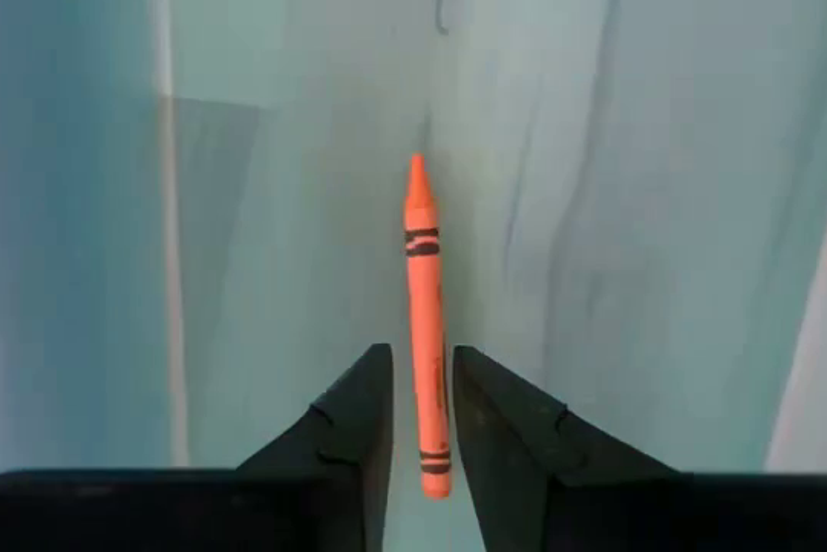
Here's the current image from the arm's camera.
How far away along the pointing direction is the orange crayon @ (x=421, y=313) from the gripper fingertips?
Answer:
0.7 in.
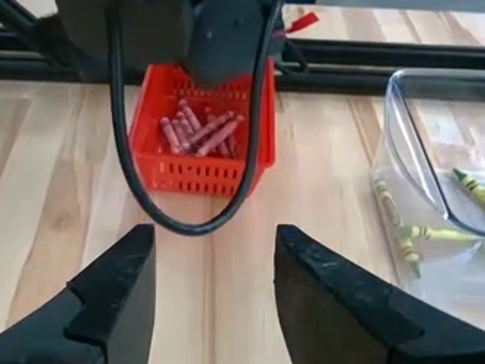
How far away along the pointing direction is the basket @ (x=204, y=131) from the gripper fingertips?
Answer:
12.6 in.
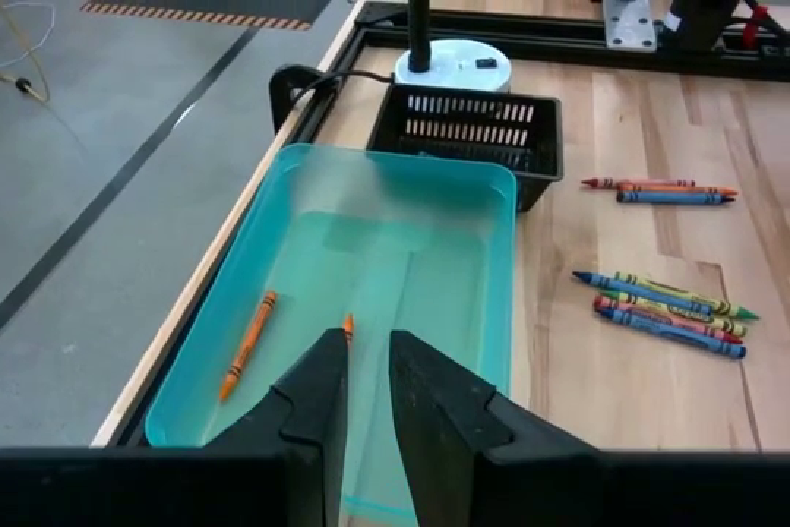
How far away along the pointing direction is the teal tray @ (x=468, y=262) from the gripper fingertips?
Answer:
10.4 in.
